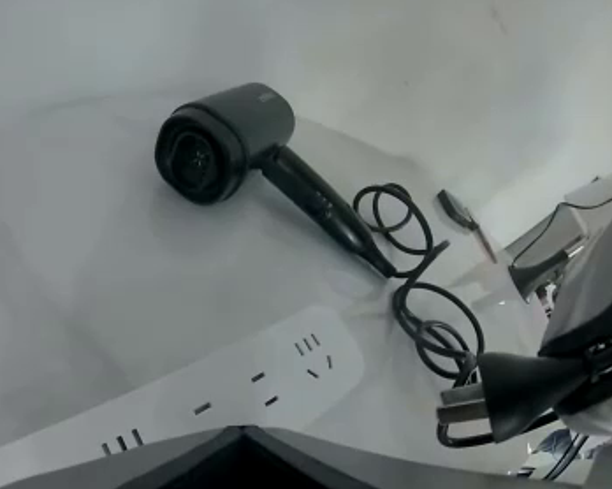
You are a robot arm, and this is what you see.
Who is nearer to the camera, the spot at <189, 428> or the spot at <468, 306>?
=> the spot at <189, 428>
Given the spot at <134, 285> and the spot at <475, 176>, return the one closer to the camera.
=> the spot at <134, 285>
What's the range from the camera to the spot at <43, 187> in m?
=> roughly 0.132 m
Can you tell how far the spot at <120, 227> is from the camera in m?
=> roughly 0.149 m
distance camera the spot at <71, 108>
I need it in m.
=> roughly 0.189 m
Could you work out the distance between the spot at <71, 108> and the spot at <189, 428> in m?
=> roughly 0.301 m
